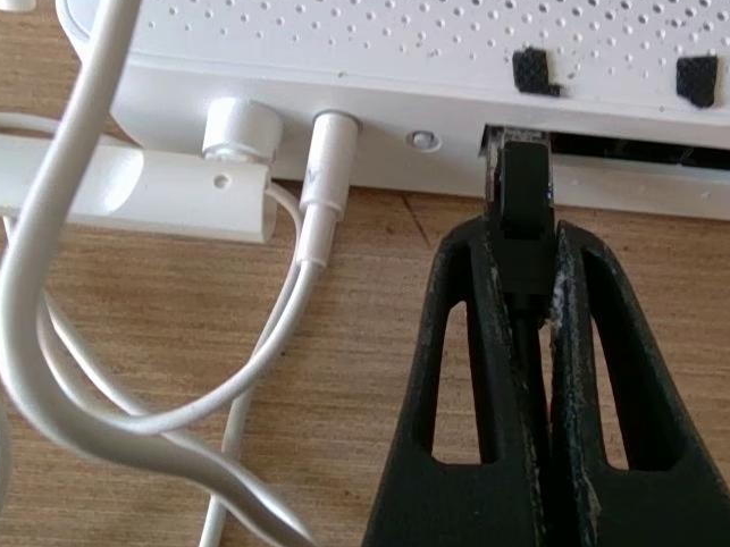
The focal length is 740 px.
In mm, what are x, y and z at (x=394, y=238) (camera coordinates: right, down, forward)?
(7, -7, 159)

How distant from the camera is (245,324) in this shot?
0.501 feet

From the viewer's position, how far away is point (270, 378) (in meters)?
0.148

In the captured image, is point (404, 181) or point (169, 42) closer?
point (169, 42)

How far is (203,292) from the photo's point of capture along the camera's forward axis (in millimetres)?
156

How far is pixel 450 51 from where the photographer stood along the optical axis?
5.26 inches

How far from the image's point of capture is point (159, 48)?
13.7cm

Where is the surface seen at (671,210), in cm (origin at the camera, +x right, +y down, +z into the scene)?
(6.7, -1.4, 15.6)

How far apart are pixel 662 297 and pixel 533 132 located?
0.154ft

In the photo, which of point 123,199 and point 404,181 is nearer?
point 123,199

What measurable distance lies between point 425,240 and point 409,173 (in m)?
0.015

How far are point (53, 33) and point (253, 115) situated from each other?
0.242ft

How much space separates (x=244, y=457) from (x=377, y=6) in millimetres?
87

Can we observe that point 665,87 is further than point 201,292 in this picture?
No

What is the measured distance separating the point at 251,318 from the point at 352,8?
0.063 meters

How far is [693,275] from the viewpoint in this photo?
0.153m

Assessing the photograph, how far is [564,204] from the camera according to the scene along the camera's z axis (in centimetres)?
15.9

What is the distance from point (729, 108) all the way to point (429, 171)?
0.195 ft

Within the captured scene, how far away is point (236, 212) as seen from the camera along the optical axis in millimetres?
132

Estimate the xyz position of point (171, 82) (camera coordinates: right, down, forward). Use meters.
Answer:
(-0.034, -0.035, 0.139)

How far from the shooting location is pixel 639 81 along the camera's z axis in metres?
0.130
